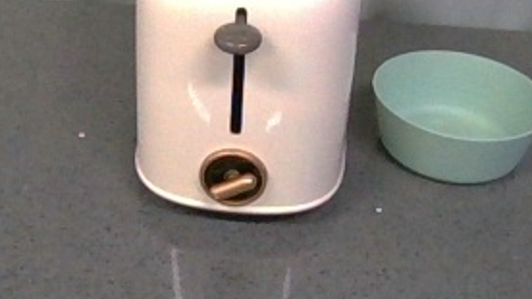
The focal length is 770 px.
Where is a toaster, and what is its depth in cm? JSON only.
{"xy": [247, 27], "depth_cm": 38.4}
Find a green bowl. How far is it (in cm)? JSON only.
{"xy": [461, 116], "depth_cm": 58.4}
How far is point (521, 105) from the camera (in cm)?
54.7
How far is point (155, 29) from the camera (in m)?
0.416
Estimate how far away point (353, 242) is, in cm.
46.3
